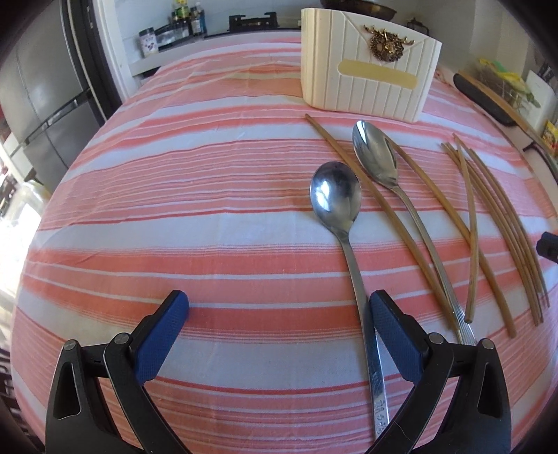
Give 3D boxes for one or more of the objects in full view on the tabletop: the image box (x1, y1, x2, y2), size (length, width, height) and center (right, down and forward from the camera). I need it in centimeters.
metal spoon: [310, 162, 389, 438]; [17.2, 3.1, 2.4]; [4.9, 3.8, 9.6] cm

